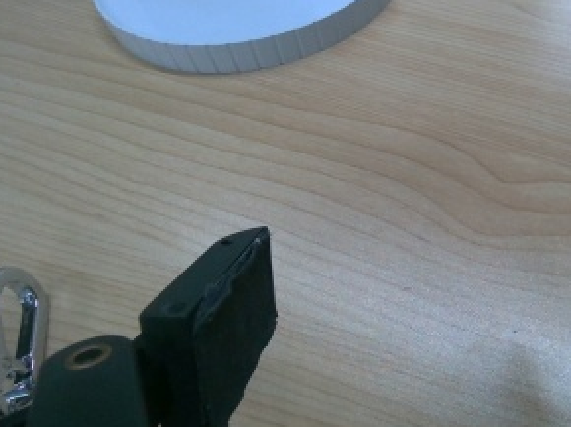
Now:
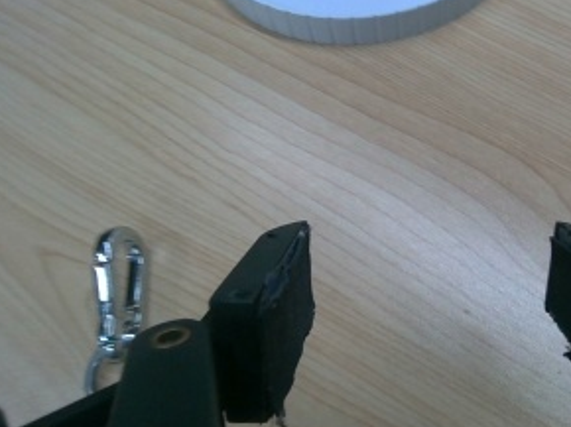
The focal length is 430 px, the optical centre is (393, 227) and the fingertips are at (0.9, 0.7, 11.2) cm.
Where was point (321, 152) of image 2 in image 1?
[236, 167]
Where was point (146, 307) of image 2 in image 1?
[44, 357]
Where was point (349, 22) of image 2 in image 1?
[249, 46]
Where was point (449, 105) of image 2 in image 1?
[359, 104]
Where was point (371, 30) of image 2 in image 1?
[272, 52]
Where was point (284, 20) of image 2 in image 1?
[186, 57]
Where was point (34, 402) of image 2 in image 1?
out of view
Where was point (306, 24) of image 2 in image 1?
[207, 57]
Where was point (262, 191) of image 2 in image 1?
[176, 214]
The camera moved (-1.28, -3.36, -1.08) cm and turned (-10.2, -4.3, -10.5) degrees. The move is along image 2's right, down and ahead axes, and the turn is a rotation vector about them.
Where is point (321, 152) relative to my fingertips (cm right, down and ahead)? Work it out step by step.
Same point in image 1: (236, 167)
Lens distortion: small
With the camera's turn undone = (236, 167) rotated by (10.2, 4.3, 10.5) degrees = (286, 63)
Disparity in y = 63 - 152 = -89 px
Pixels from centre = 63 - 227 = -164 px
Depth = (focal length × move down - pixels from centre × move ahead) / disparity = (430 × (-3.36) - (-164) × (-1.08)) / (-89) = (-1444.8 - 177.12) / (-89) = -1621.92 / (-89) = 18.2 cm
Right of the camera = (x - centre x) × depth / focal length = (321 - 393) × 18.2 / 430 = -3.0 cm
Down from the camera = (y - centre y) × depth / focal length = (152 - 227) × 18.2 / 430 = -3.2 cm
Offset = (right, down, depth) - fingertips = (-3.0, -3.2, 18.2) - (0.9, 0.7, 11.2) = (-3.9, -3.9, 7.0) cm
Between the fingers? no
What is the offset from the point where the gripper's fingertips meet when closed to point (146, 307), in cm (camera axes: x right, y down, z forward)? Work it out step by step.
Same point in image 1: (44, 357)
Lens distortion: small
With the camera's turn undone = (44, 357) rotated by (10.2, 4.3, 10.5) degrees = (92, 216)
Disparity in y = 216 - 307 = -91 px
Pixels from centre = 216 - 227 = -11 px
Depth = (focal length × move down - pixels from centre × move ahead) / disparity = (430 × (-3.36) - (-11) × (-1.08)) / (-91) = (-1444.8 - 11.88) / (-91) = -1456.68 / (-91) = 16.0 cm
Right of the camera = (x - centre x) × depth / focal length = (146 - 393) × 16.0 / 430 = -9.2 cm
Down from the camera = (y - centre y) × depth / focal length = (307 - 227) × 16.0 / 430 = 3.0 cm
Offset = (right, down, depth) - fingertips = (-9.2, 3.0, 16.0) - (0.9, 0.7, 11.2) = (-10.1, 2.3, 4.8) cm
Between the fingers? no
